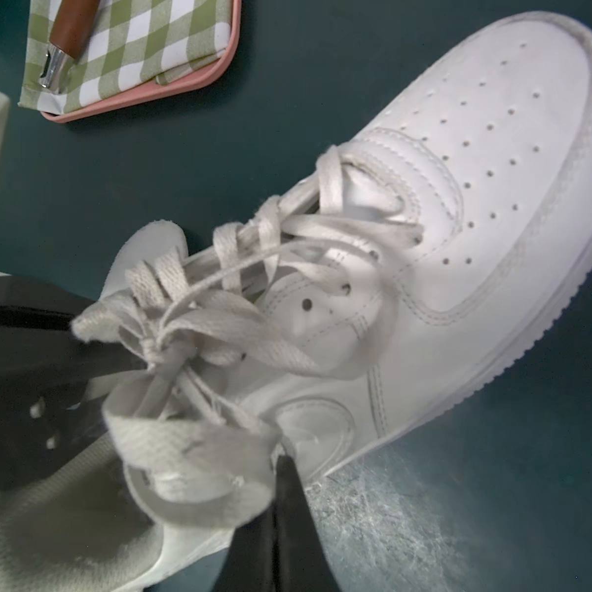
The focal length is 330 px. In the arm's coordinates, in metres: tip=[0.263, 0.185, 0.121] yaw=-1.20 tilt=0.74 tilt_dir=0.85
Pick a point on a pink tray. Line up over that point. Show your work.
Pink tray: pixel (145, 93)
Going straight down, the gripper lands at: (337, 416)
Error right in the image ≈ -0.144 m
Error up in the image ≈ 0.226 m
Image right, in the arm's axes = (cos(yaw), sin(yaw)) = (cos(-1.20), sin(-1.20)) = (0.362, -0.932)
Image up, in the arm's axes = (-sin(yaw), cos(yaw)) = (0.932, 0.362)
Move = error right × image right + error up × image up = -0.144 × (0.362, -0.932) + 0.226 × (0.932, 0.362) = (0.159, 0.216) m
New position = tip + move = (0.263, 0.185) + (0.159, 0.216) = (0.422, 0.401) m
Distance to move = √(0.159² + 0.216²) = 0.268 m
Already lined up (within 0.02 m)? 0.268 ≥ 0.02, so no
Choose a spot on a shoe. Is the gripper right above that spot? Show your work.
Shoe: pixel (349, 311)
Going straight down, the gripper lands at: (337, 416)
Error right in the image ≈ 0.021 m
Error up in the image ≈ 0.049 m
Image right, in the arm's axes = (cos(yaw), sin(yaw)) = (cos(-1.20), sin(-1.20)) = (0.362, -0.932)
Image up, in the arm's axes = (-sin(yaw), cos(yaw)) = (0.932, 0.362)
Move = error right × image right + error up × image up = 0.021 × (0.362, -0.932) + 0.049 × (0.932, 0.362) = (0.053, -0.002) m
New position = tip + move = (0.263, 0.185) + (0.053, -0.002) = (0.316, 0.183) m
Distance to move = √(0.053² + (-0.002)²) = 0.053 m
Lined up (within 0.02 m)? 0.053 ≥ 0.02, so no
